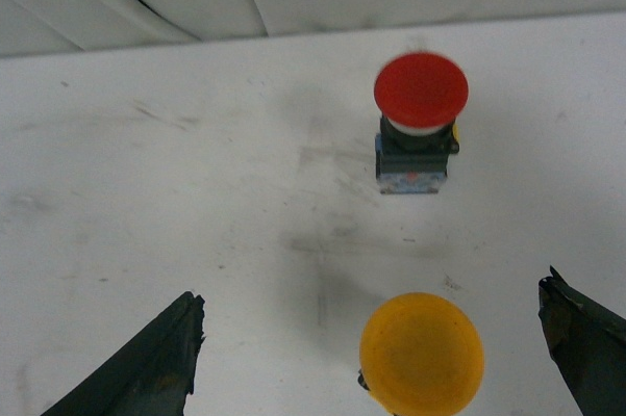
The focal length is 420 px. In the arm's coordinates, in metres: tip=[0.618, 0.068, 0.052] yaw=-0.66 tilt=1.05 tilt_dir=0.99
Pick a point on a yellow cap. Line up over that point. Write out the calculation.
Yellow cap: at (422, 357)
Where the gripper would land: (358, 330)
Offset right in the image ≈ 0.019 m
Offset up in the image ≈ -0.009 m
Image right, in the arm's axes = (cos(yaw), sin(yaw)) = (cos(-0.66), sin(-0.66)) = (0.790, -0.613)
Image up, in the arm's axes = (-sin(yaw), cos(yaw)) = (0.613, 0.790)
Move = offset right × image right + offset up × image up = 0.019 × (0.790, -0.613) + (-0.009) × (0.613, 0.790) = (0.009, -0.019) m
Goal = tip + move = (0.618, 0.068) + (0.009, -0.019) = (0.627, 0.049) m
Distance to move = √(0.009² + (-0.019)²) = 0.021 m
Lined up before the move (within 0.02 m)? 0.021 ≥ 0.02, so no
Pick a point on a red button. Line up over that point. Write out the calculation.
Red button: at (419, 118)
Where the gripper would land: (358, 330)
Offset right in the image ≈ 0.026 m
Offset up in the image ≈ 0.080 m
Image right, in the arm's axes = (cos(yaw), sin(yaw)) = (cos(-0.66), sin(-0.66)) = (0.790, -0.613)
Image up, in the arm's axes = (-sin(yaw), cos(yaw)) = (0.613, 0.790)
Move = offset right × image right + offset up × image up = 0.026 × (0.790, -0.613) + 0.080 × (0.613, 0.790) = (0.070, 0.047) m
Goal = tip + move = (0.618, 0.068) + (0.070, 0.047) = (0.688, 0.115) m
Distance to move = √(0.070² + 0.047²) = 0.084 m
Lined up before the move (within 0.02 m)? 0.084 ≥ 0.02, so no
